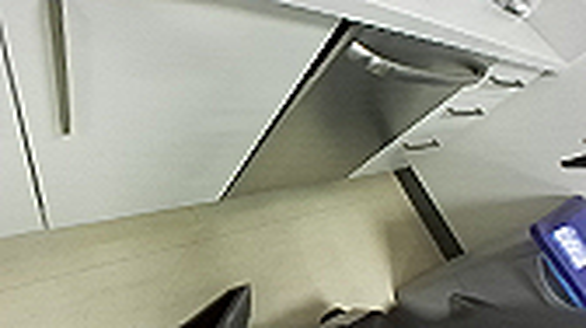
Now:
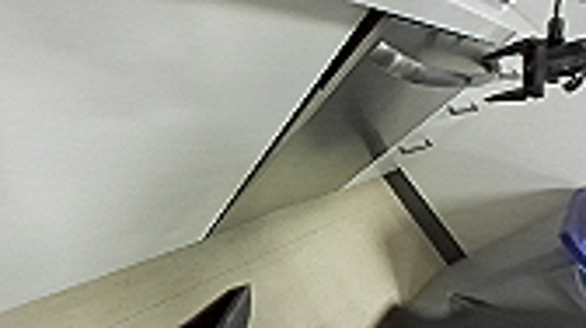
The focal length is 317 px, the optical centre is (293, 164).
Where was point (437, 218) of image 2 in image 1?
[441, 215]
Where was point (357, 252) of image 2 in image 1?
[357, 235]
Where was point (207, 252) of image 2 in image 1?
[222, 214]
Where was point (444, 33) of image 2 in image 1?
[414, 38]
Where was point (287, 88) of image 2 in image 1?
[283, 72]
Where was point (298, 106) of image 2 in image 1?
[294, 88]
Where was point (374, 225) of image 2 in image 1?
[378, 214]
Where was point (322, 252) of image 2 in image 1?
[324, 230]
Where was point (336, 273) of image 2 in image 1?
[334, 249]
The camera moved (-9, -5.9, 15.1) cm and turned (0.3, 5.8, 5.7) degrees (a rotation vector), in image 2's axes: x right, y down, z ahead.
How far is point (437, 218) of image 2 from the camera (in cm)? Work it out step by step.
Match in image 1: (441, 215)
Lens distortion: small
Without the rotation = (441, 215) rotated by (-0.3, -5.8, -5.7) degrees = (408, 202)
Shift in x = 408 - 437 = -29 px
Pixels from centre = 408 - 293 = 115 px
Depth = (focal length * move right - pixels from centre * move ahead) / shift = (317 * (-9) - 115 * 15.1) / (-29) = (-2853 - 1736.5) / (-29) = -4589.5 / (-29) = 158.3 cm
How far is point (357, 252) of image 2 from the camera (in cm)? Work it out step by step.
Match in image 1: (357, 235)
Lens distortion: small
Without the rotation = (357, 235) rotated by (-0.3, -5.8, -5.7) degrees = (331, 231)
Shift in x = 331 - 357 = -26 px
Pixels from centre = 331 - 293 = 38 px
Depth = (focal length * move right - pixels from centre * move ahead) / shift = (317 * (-9) - 38 * 15.1) / (-26) = (-2853 - 573.8) / (-26) = -3426.8 / (-26) = 131.8 cm
